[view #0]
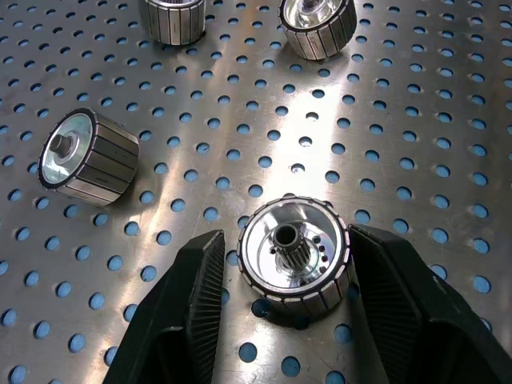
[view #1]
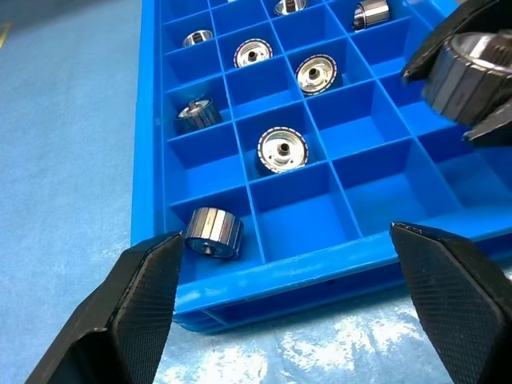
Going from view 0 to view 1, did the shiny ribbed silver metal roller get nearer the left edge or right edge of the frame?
right edge

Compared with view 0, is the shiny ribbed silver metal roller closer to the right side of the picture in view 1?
yes

